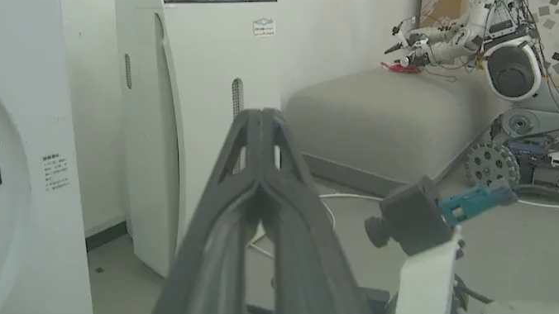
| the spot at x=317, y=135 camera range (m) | 1.57 |
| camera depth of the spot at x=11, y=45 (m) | 0.43 |
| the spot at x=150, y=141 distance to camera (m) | 0.92 |
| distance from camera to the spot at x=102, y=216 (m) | 1.17 |
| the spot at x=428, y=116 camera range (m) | 1.34 |
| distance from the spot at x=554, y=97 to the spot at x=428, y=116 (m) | 0.43 |
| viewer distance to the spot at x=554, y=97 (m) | 1.34 |
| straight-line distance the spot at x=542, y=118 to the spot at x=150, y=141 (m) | 1.28 |
